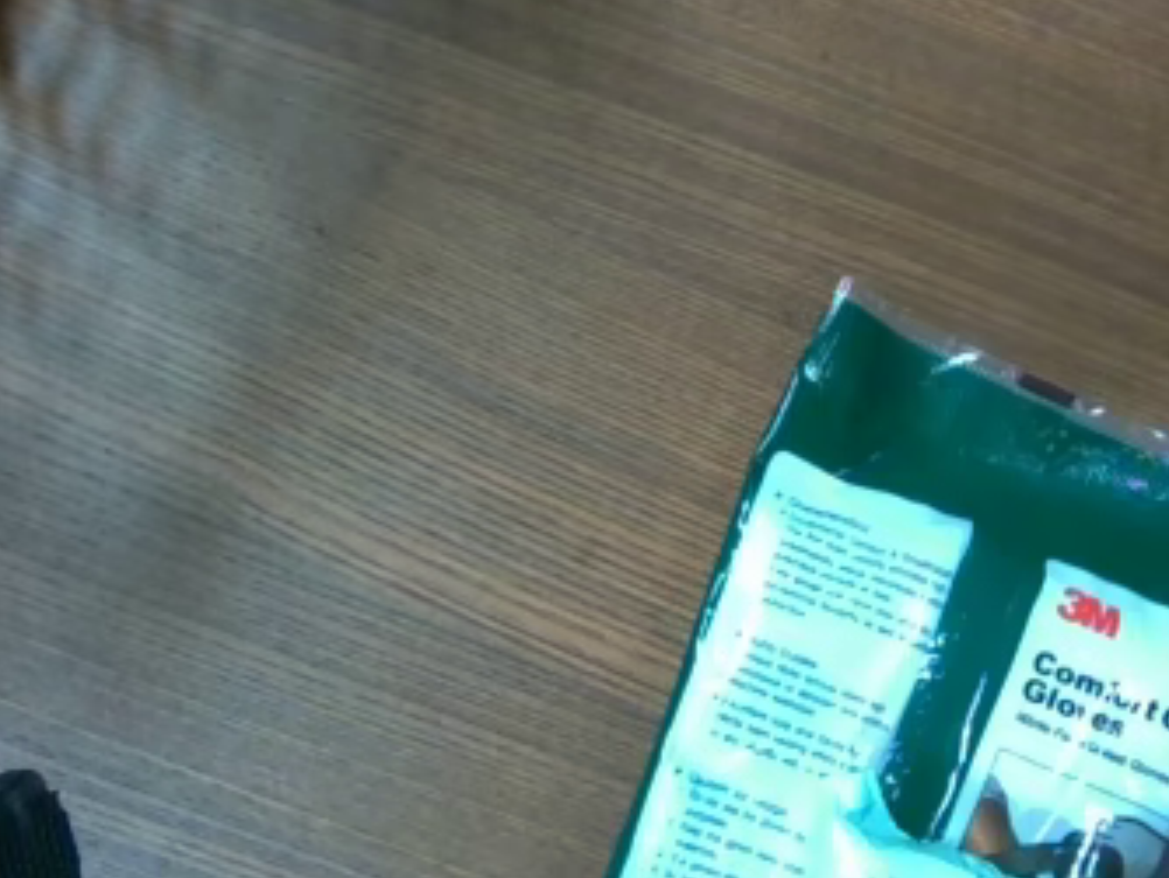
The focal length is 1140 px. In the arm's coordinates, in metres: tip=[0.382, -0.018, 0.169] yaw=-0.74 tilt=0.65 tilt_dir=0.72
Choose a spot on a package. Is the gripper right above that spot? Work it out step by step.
Package: pixel (988, 617)
Spot straight below the gripper: (595, 718)
Gap right in the picture ≈ 0.092 m
Gap up in the picture ≈ 0.024 m
Picture right, in the arm's axes = (cos(yaw), sin(yaw)) = (cos(-0.74), sin(-0.74)) = (0.738, -0.674)
Picture up, in the arm's axes = (-sin(yaw), cos(yaw)) = (0.674, 0.738)
Move = gap right * picture right + gap up * picture up = 0.092 * (0.738, -0.674) + 0.024 * (0.674, 0.738) = (0.084, -0.044) m
New position = tip + move = (0.382, -0.018) + (0.084, -0.044) = (0.466, -0.062) m
Distance to move = sqrt(0.084^2 + (-0.044)^2) = 0.095 m
Lined up (within 0.02 m)? 0.095 >= 0.02, so no
